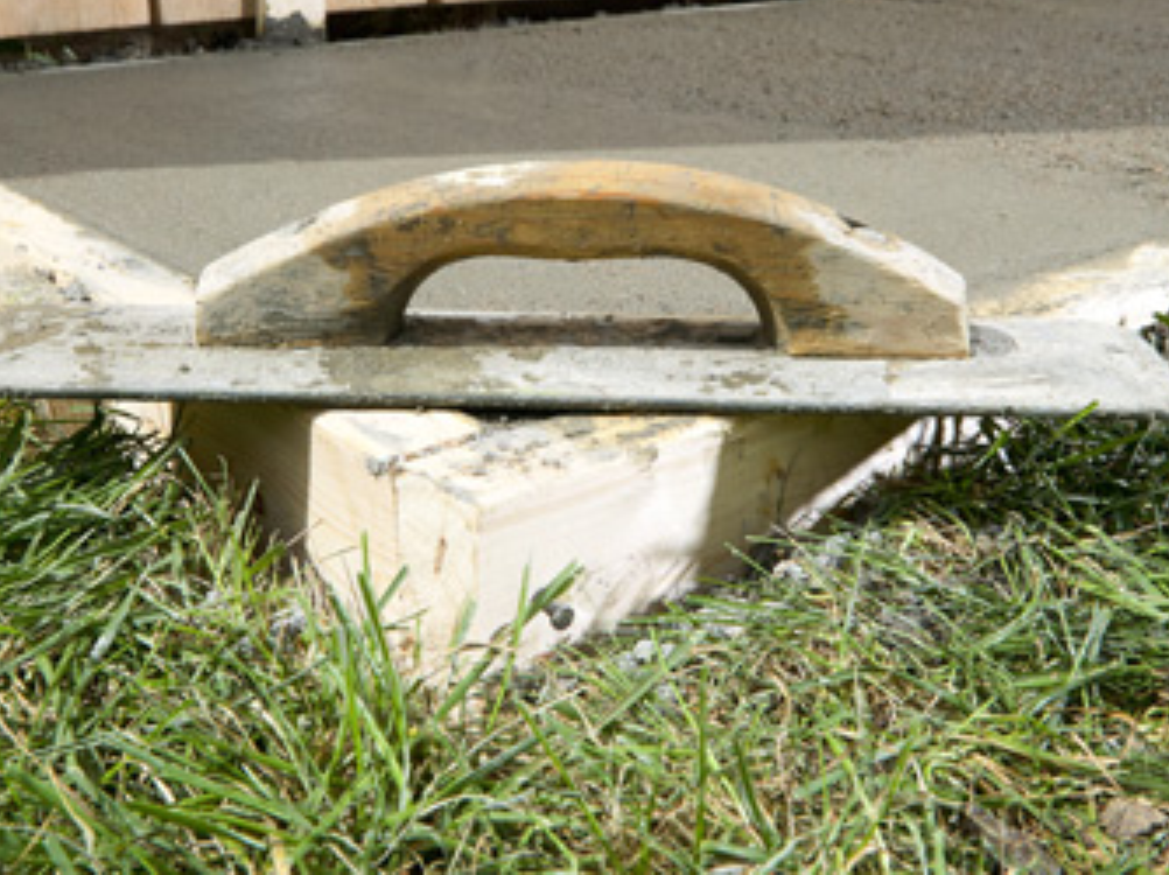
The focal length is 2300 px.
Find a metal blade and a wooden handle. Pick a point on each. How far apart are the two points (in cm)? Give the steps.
Metal blade: pixel (558, 372), depth: about 72.5 cm
Wooden handle: pixel (582, 218), depth: about 70.4 cm
Gap across the image: about 4.8 cm
Depth gap = 72.5 - 70.4 = 2.1 cm
Distance = sqrt(gap across the image^2 + depth gap^2) = sqrt(4.8^2 + 2.1^2) = 5.2 cm
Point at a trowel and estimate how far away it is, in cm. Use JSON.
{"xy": [558, 362], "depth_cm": 73.2}
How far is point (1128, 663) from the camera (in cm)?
67.8
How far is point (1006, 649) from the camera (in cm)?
68.1
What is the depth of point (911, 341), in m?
0.726
